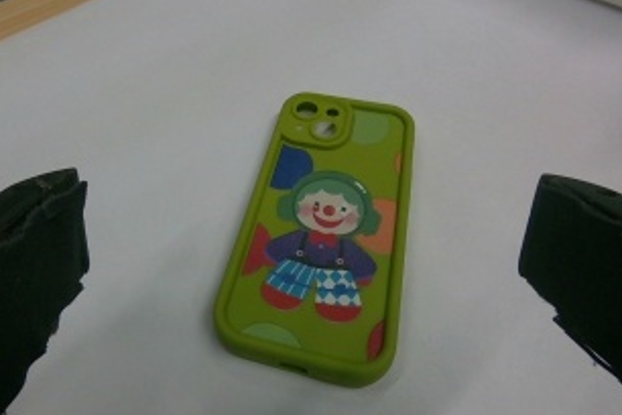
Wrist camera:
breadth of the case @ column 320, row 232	7.4 cm
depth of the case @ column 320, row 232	20.5 cm
